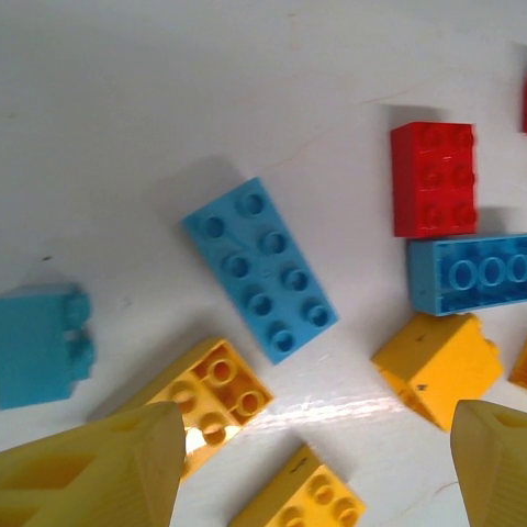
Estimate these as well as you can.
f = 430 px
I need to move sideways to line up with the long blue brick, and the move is 2 centimeters to the left.
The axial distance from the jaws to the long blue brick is 7 centimeters.
